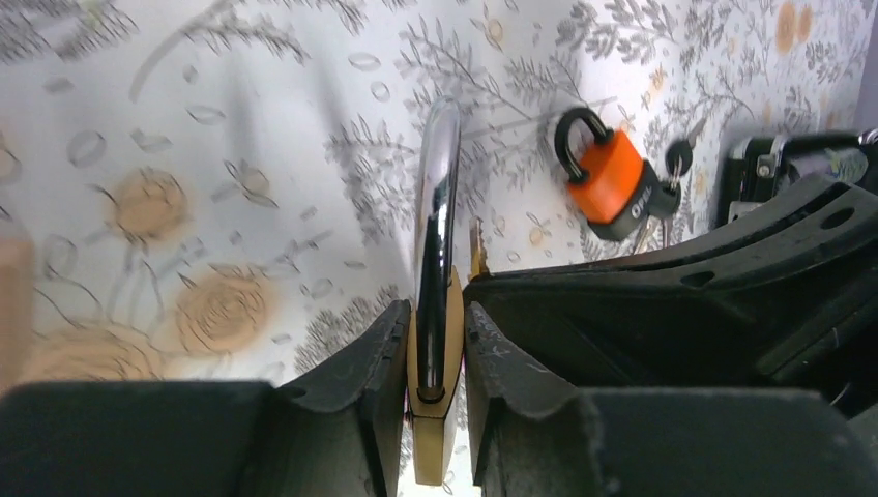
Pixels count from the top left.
how far from the padlock @ column 614, row 185 are the gripper tips right now
1: 180 millimetres
2: 89 millimetres
3: 127 millimetres
=> 3
